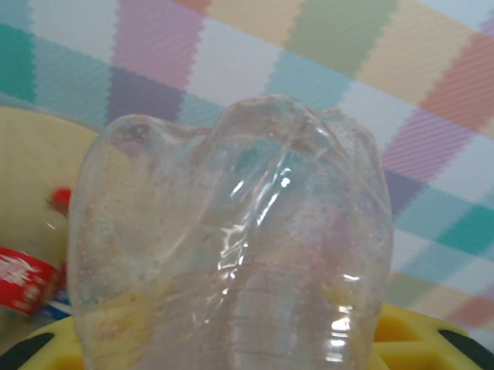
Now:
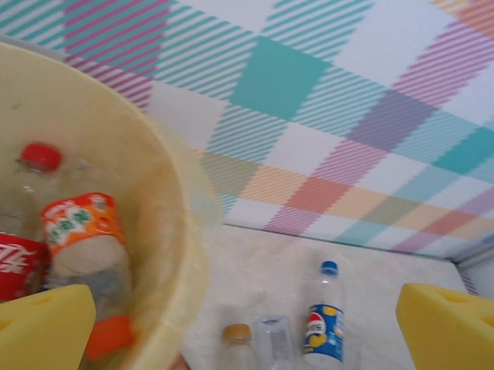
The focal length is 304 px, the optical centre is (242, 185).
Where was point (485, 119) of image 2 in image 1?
[479, 197]
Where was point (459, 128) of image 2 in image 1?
[454, 204]
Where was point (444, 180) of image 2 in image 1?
[454, 260]
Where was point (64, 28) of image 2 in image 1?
[107, 110]
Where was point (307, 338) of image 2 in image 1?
out of view
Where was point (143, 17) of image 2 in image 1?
[163, 104]
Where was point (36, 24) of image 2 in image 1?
[88, 108]
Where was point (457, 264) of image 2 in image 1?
out of view
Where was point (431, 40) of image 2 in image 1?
[401, 124]
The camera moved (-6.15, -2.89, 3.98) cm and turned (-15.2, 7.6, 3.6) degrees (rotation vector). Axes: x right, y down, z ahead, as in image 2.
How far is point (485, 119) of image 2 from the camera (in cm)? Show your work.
In image 1: (479, 197)
Lens distortion: small
Without the rotation = (479, 197) rotated by (15.2, -7.6, -3.6) degrees = (423, 105)
Disparity in x = 423 - 485 = -62 px
Pixels from centre = 423 - 242 = 181 px
Depth = (focal length * move right - pixels from centre * move ahead) / disparity = (304 * (-6.15) - 181 * 3.98) / (-62) = (-1869.6 - 720.38) / (-62) = -2589.98 / (-62) = 41.8 cm
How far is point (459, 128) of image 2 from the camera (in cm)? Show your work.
In image 1: (454, 204)
Lens distortion: small
Without the rotation = (454, 204) rotated by (15.2, -7.6, -3.6) degrees = (401, 113)
Disparity in x = 401 - 459 = -58 px
Pixels from centre = 401 - 242 = 159 px
Depth = (focal length * move right - pixels from centre * move ahead) / disparity = (304 * (-6.15) - 159 * 3.98) / (-58) = (-1869.6 - 632.82) / (-58) = -2502.42 / (-58) = 43.1 cm
